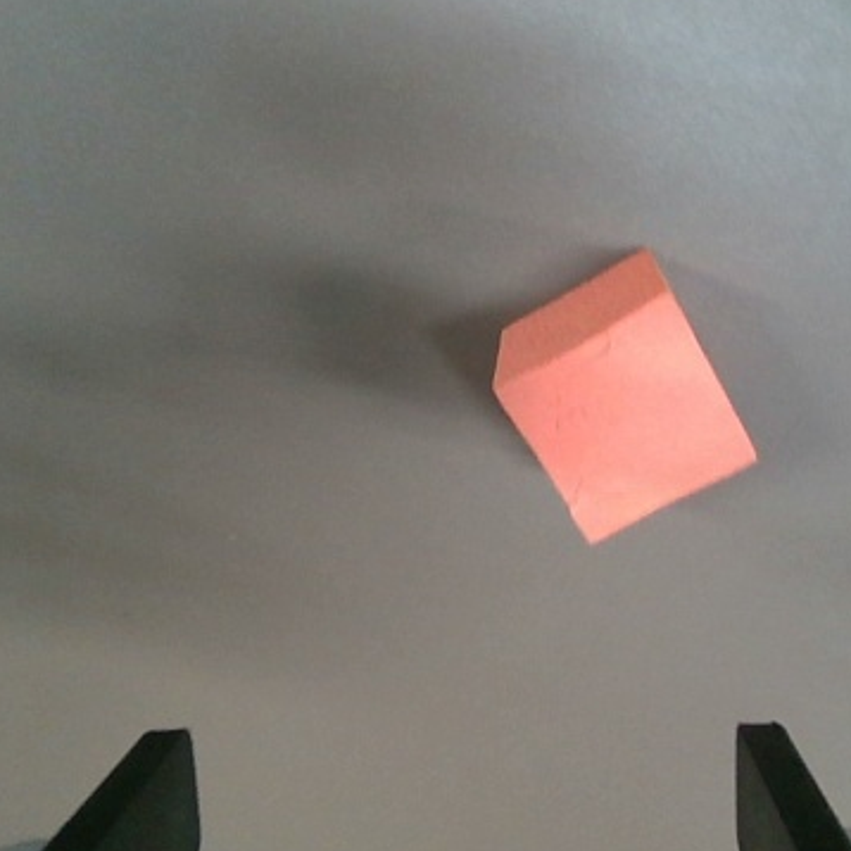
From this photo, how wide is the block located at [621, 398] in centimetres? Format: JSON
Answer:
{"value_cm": 5.9}
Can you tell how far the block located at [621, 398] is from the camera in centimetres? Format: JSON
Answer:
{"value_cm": 27.5}
